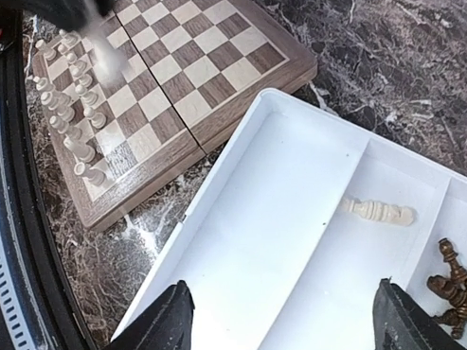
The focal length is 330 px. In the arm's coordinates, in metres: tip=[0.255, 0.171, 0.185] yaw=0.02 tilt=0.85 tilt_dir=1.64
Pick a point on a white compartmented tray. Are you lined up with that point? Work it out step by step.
White compartmented tray: at (281, 269)
Spot straight below the gripper: (296, 281)
Error right in the image ~ -0.014 m
Error up in the image ~ 0.010 m
Image right, in the arm's axes = (cos(yaw), sin(yaw)) = (cos(0.02), sin(0.02)) = (1.000, 0.020)
Image up, in the arm's axes = (-sin(yaw), cos(yaw)) = (-0.020, 1.000)
Move = error right * image right + error up * image up = -0.014 * (1.000, 0.020) + 0.010 * (-0.020, 1.000) = (-0.014, 0.010) m
New position = tip + move = (0.255, 0.171) + (-0.014, 0.010) = (0.241, 0.181) m
Length of the move = sqrt((-0.014)**2 + 0.010**2) = 0.017 m
Lined up (within 0.02 m)? 0.017 < 0.02, so yes
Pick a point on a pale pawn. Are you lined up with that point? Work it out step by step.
Pale pawn: at (80, 150)
Spot straight below the gripper: (296, 281)
Error right in the image ~ -0.205 m
Error up in the image ~ 0.107 m
Image right, in the arm's axes = (cos(yaw), sin(yaw)) = (cos(0.02), sin(0.02)) = (1.000, 0.020)
Image up, in the arm's axes = (-sin(yaw), cos(yaw)) = (-0.020, 1.000)
Move = error right * image right + error up * image up = -0.205 * (1.000, 0.020) + 0.107 * (-0.020, 1.000) = (-0.207, 0.103) m
New position = tip + move = (0.255, 0.171) + (-0.207, 0.103) = (0.048, 0.274) m
Length of the move = sqrt((-0.207)**2 + 0.103**2) = 0.231 m
Lined up (within 0.02 m)? 0.231 >= 0.02, so no
